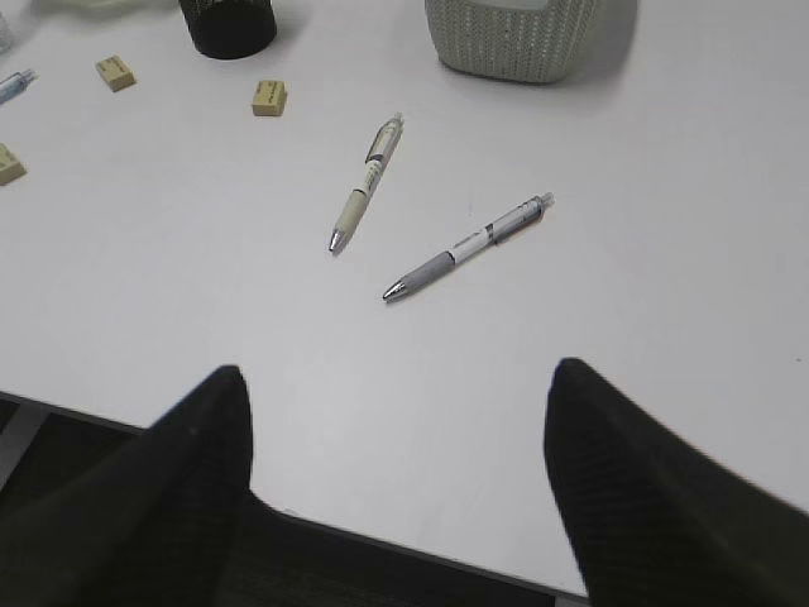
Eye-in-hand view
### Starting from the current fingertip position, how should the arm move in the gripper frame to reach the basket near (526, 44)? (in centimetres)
right: 10.4 centimetres, up: 4.0 centimetres, forward: 40.6 centimetres

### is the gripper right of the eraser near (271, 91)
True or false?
true

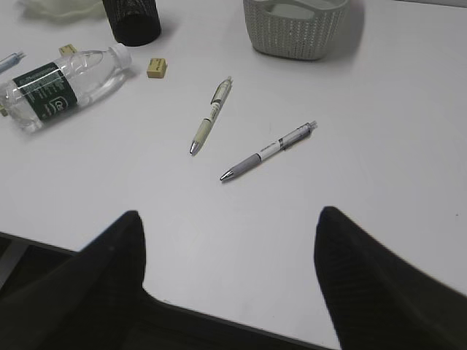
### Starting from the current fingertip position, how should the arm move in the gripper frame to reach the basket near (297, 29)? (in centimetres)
right: 9.6 centimetres, up: 3.5 centimetres, forward: 40.6 centimetres

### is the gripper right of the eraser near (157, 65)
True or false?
true

